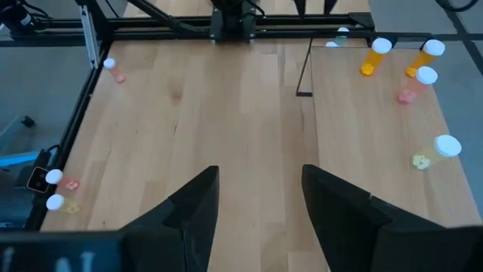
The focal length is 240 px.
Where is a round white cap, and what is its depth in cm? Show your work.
Location: (447, 143)
Edge pixels: (435, 145), (460, 145)
Size in pixels = 460 - 435 = 25 px
Real size: about 2.8 cm
Distance = focal length * real size / size in pixels = 240 * 2.8 / 25 = 26.9 cm
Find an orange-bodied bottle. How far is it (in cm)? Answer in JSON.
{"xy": [433, 47], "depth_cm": 35.6}
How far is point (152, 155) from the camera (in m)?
0.53
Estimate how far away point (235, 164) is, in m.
0.51
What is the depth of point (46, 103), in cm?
161.2
